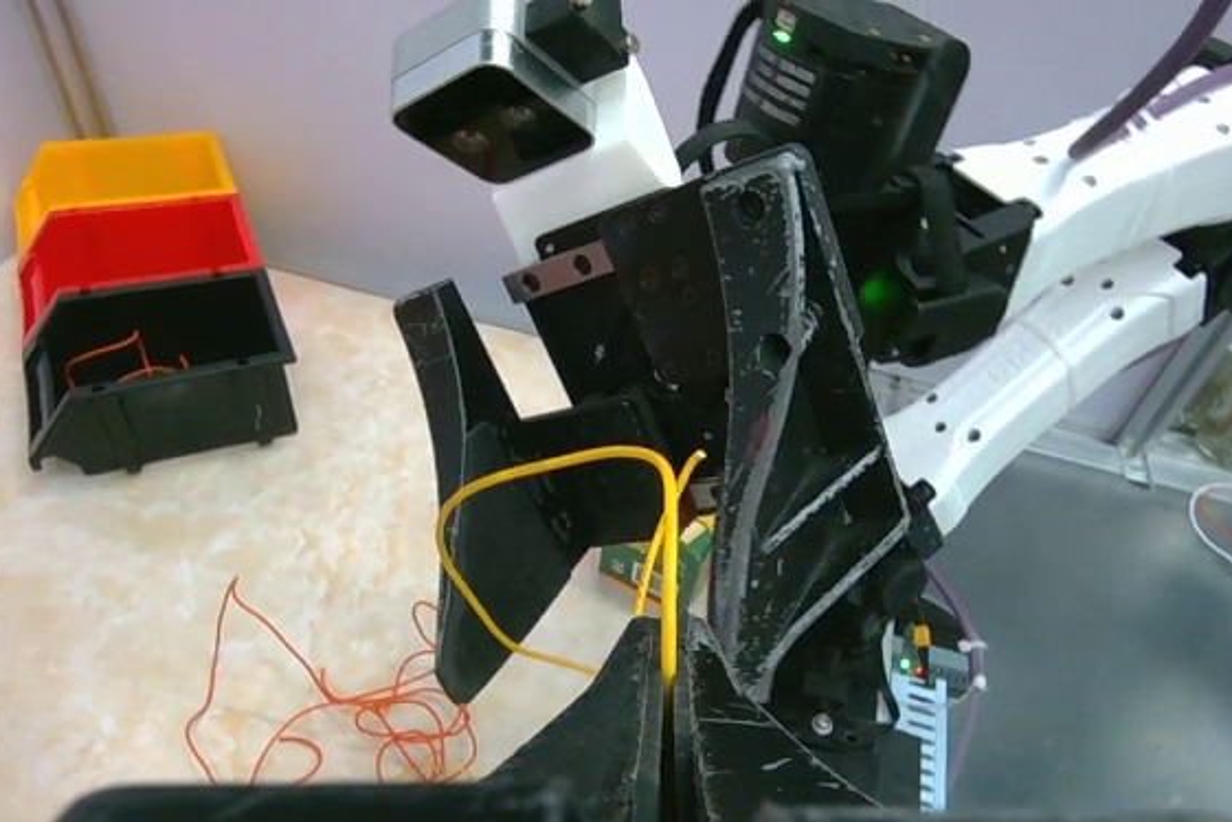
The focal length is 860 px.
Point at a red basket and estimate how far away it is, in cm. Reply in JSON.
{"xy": [86, 251], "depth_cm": 70.2}
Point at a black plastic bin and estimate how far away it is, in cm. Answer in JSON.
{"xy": [194, 383], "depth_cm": 58.2}
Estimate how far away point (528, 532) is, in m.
0.27
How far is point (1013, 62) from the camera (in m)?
0.59
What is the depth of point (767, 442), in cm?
19.4
